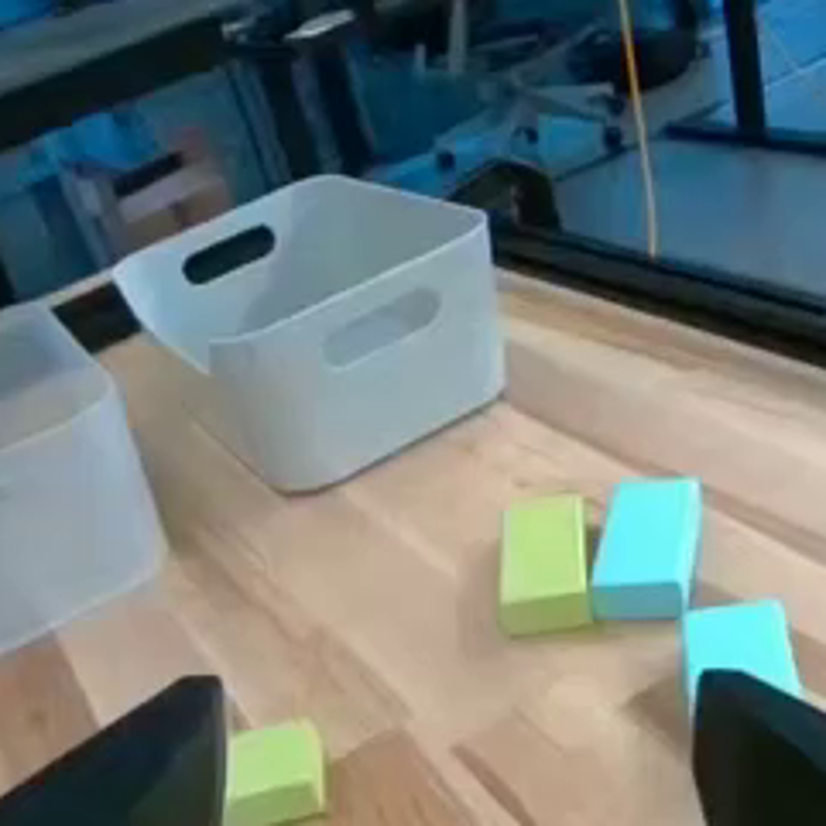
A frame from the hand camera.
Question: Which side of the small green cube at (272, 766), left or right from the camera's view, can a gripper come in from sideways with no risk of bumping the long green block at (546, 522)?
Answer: Left.

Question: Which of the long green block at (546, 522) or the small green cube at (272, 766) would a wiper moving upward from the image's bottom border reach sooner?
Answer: The small green cube.

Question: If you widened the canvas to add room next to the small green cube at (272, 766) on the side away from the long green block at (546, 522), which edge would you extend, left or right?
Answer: Left.

